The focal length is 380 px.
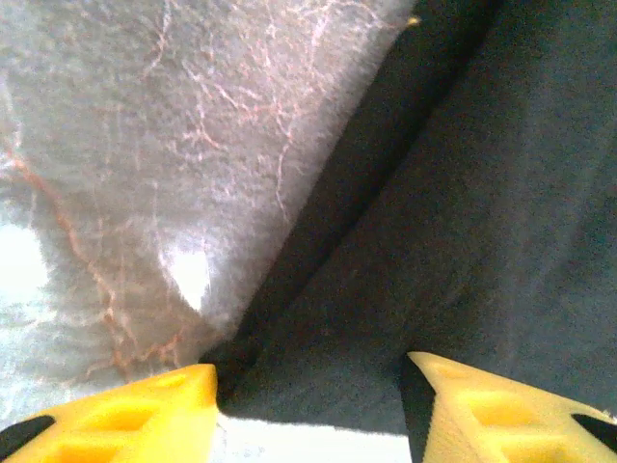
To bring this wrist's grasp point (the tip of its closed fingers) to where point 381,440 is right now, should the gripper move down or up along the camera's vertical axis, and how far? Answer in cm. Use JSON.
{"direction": "down", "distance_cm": 4.3}

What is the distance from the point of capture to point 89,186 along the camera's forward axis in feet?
0.225

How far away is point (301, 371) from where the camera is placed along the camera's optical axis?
96mm

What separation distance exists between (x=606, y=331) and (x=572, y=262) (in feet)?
0.121

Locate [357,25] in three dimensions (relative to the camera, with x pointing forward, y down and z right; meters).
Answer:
(0.072, -0.039, 0.010)

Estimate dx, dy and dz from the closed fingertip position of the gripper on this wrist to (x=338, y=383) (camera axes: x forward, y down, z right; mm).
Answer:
(8, 6, 8)

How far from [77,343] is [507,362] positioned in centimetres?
12.3

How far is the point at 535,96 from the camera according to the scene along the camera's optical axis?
0.084 metres

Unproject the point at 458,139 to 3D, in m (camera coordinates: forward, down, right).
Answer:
(0.085, -0.021, 0.035)

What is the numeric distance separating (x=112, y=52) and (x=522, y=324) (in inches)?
5.18

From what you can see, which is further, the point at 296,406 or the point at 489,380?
the point at 296,406

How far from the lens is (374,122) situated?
0.269 feet

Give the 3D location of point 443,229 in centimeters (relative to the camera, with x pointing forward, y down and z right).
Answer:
(9.1, -0.1, 3.4)

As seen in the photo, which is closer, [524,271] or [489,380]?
[489,380]

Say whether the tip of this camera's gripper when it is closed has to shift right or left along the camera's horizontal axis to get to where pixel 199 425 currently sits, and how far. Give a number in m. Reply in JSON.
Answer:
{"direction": "left", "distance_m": 0.023}

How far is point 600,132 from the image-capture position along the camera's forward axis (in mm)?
99

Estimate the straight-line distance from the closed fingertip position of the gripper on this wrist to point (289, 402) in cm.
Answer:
1.6

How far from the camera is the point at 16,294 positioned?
0.073 metres

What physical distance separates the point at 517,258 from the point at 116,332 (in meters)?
0.105

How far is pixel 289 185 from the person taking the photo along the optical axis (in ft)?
0.272

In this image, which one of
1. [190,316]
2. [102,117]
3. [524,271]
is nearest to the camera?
[102,117]

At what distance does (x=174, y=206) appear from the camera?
7.6cm

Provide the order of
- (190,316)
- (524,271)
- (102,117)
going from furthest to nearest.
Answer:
(524,271)
(190,316)
(102,117)

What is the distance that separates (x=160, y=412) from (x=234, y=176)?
1.82 inches

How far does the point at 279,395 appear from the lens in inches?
3.86

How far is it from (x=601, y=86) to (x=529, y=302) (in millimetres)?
64

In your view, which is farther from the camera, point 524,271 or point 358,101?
point 524,271
